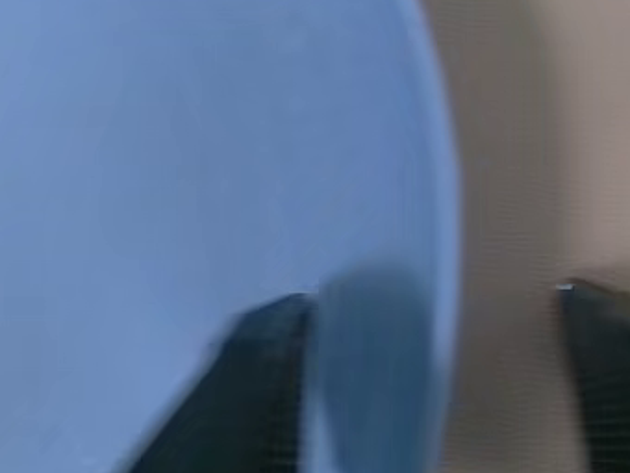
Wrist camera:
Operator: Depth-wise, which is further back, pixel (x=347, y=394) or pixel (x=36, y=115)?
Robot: pixel (x=36, y=115)
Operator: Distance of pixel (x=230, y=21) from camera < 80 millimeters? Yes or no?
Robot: no
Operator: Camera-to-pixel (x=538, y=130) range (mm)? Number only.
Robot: 105
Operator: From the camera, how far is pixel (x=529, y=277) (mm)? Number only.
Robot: 101
